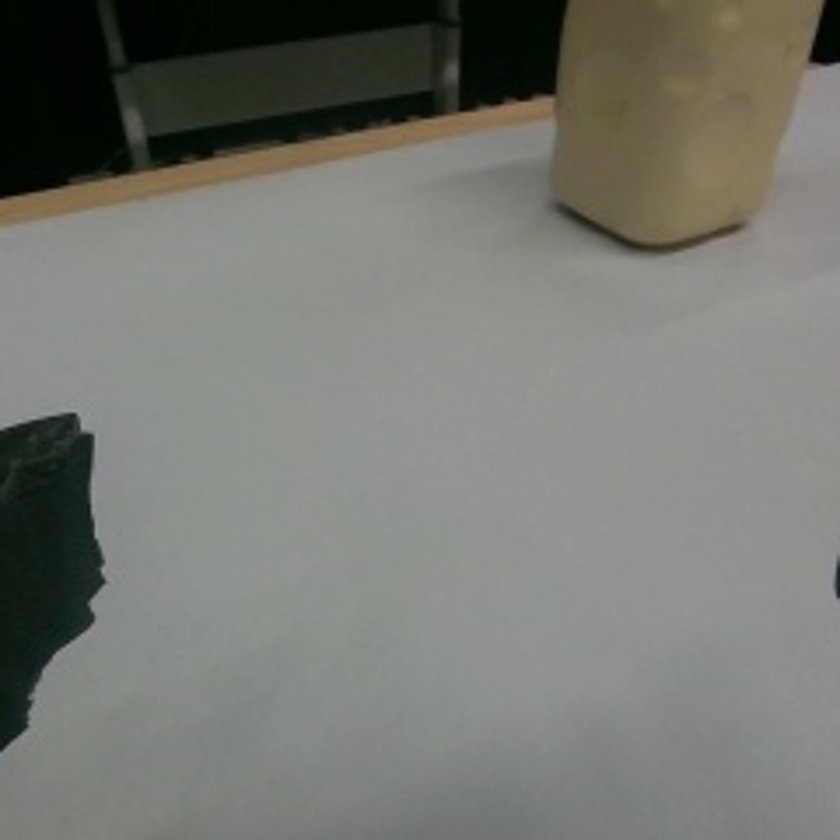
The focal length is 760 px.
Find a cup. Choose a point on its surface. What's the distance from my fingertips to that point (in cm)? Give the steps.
Where the fingertips would meet: pixel (459, 470), depth: about 11.4 cm
Cup: pixel (677, 113), depth: about 30.3 cm
Forward = object depth - fingertip depth = 30.3 - 11.4 = 18.9 cm
Right of the fingertips: about 10.3 cm
Down from the fingertips: about -13.0 cm
Straight-line distance = sqrt(forward^2 + right^2 + down^2) = sqrt(18.9^2 + 10.3^2 + (-13.0)^2) = 25.1 cm
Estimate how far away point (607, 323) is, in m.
0.299
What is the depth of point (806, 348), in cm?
28.2
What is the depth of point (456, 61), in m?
1.807
